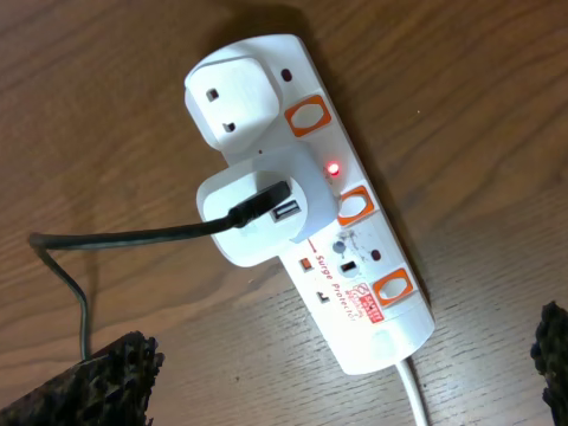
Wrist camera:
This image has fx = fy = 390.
1. How far are the tips of the gripper jaws from the white adapter at (257,99)? Measure in metres. A rough figure will do.
0.14
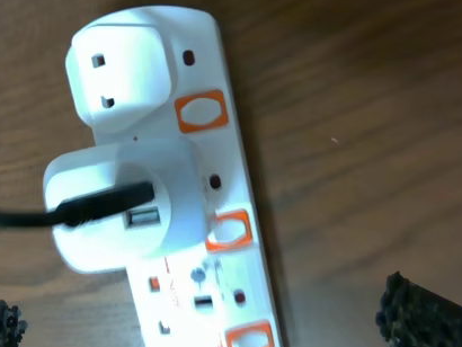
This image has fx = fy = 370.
2. How far are the tips of the gripper jaws from the white plug at (117,68)? Measure in metres. A rough figure will do.
0.11
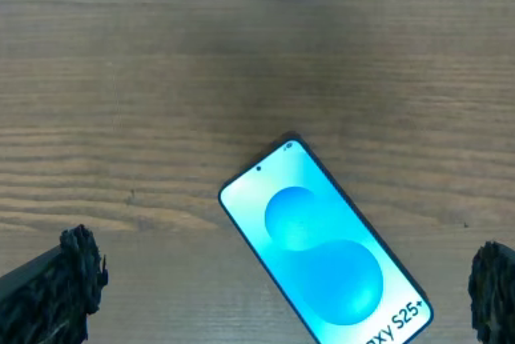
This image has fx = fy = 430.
3. How far are the tips of the gripper jaws from the phone at (354,295)? Measure in metres. A rough figure will do.
0.22
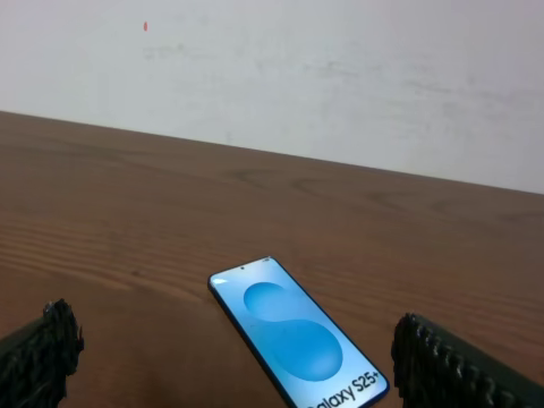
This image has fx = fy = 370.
4. How far are the tips of the gripper jaws from the phone at (322,374)? Measure in metres. A rough figure will do.
0.20
